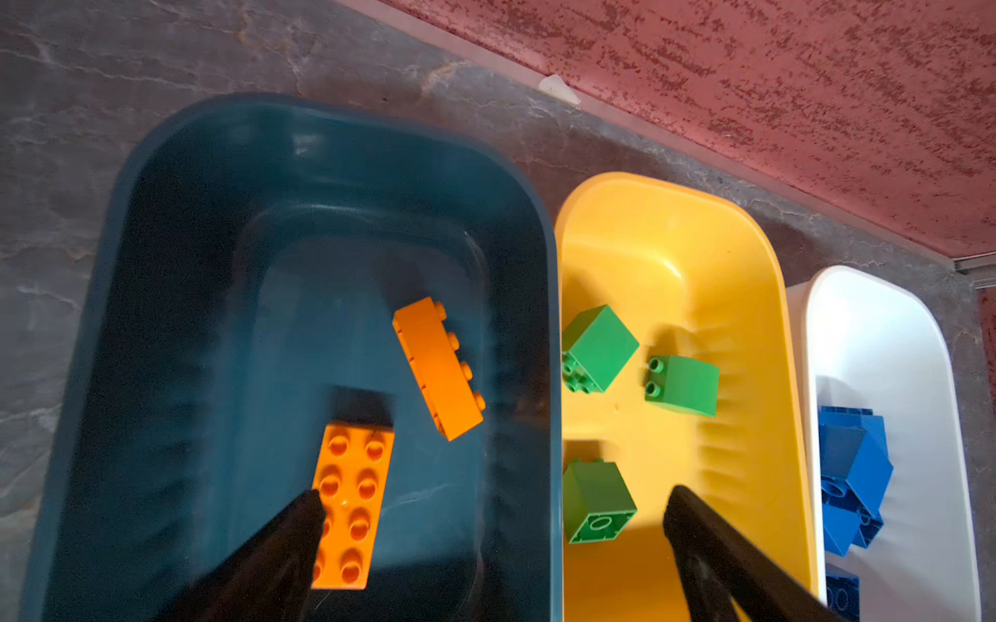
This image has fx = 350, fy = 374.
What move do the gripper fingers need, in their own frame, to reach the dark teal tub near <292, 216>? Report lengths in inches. left: 4.2, up: 1.8, forward: 5.0
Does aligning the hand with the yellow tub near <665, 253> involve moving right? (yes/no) yes
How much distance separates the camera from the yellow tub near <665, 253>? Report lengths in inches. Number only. 10.2
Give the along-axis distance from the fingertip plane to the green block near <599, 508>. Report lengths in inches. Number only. 2.5
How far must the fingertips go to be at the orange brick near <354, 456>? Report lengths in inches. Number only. 3.8
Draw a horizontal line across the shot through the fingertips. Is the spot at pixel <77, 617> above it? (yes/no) no
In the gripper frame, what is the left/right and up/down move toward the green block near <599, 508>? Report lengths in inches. right: 2.3, down: 3.5
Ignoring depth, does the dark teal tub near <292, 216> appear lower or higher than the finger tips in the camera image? higher
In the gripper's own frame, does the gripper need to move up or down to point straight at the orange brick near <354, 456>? down
